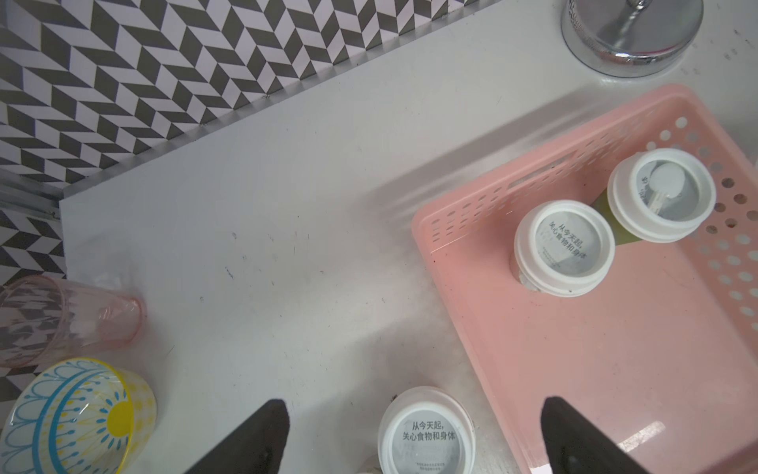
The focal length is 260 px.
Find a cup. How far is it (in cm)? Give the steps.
Position in the image: (426, 435)
Edge pixels: (378, 429), (473, 429)
Span in the image = 473 - 378 = 95 px
Physical span ≈ 6.9 cm
Depth = focal length · physical span / span in the image = 260 · 6.9 / 95 = 18.9 cm
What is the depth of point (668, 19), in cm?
31.0
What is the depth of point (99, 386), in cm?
26.9
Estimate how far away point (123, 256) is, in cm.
32.5
